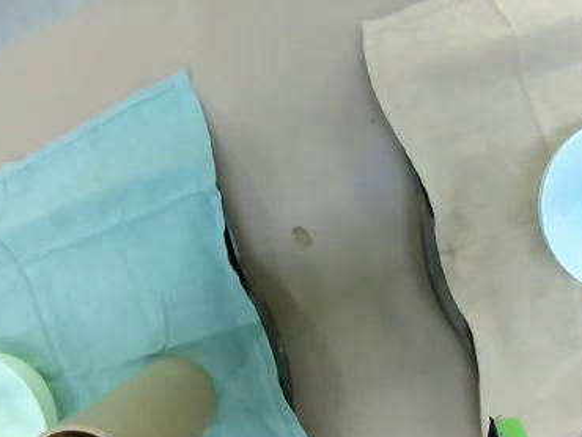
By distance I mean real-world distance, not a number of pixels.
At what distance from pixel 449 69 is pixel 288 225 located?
0.16 meters

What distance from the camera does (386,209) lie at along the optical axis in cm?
40.8

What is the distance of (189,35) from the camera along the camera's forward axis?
40.2 centimetres

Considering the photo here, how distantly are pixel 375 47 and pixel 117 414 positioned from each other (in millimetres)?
291

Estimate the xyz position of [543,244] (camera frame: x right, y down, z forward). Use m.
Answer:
(0.171, 0.017, 0.361)

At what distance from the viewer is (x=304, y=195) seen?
1.347ft

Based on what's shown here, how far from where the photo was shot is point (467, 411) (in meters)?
0.42

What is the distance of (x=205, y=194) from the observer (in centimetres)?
39.2

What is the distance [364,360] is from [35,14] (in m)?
1.19

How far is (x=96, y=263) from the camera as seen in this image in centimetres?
40.4

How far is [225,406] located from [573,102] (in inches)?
13.27

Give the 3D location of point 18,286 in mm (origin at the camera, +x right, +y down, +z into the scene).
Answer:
(-214, 52, 411)

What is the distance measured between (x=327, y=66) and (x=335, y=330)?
0.19 metres

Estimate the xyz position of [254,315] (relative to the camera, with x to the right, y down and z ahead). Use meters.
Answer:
(-0.026, 0.067, 0.393)

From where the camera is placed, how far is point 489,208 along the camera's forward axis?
1.241 feet

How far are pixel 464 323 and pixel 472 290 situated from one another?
0.088 ft

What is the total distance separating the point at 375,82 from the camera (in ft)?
1.25

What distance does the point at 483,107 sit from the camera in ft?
1.25
